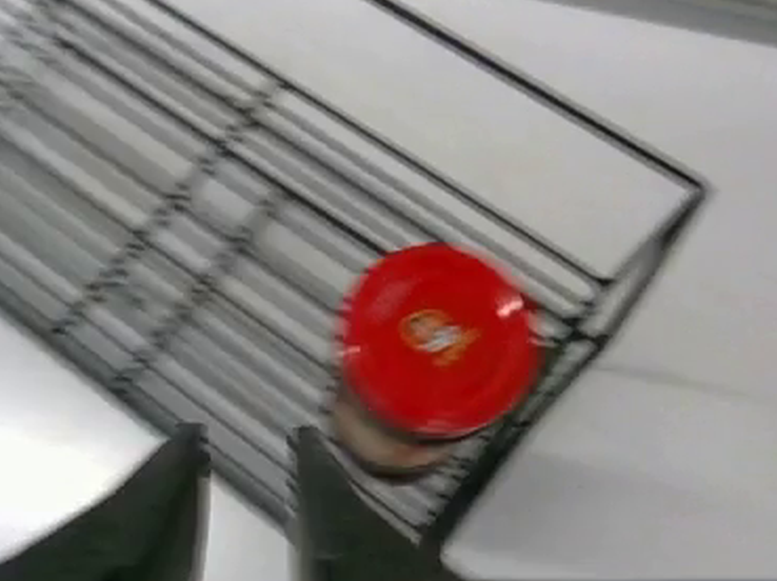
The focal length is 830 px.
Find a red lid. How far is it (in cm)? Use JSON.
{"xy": [439, 354], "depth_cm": 26.9}
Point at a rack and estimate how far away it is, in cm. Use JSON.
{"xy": [148, 196], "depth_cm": 59.2}
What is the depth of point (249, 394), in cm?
54.8
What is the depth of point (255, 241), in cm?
57.9
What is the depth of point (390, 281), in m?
0.278
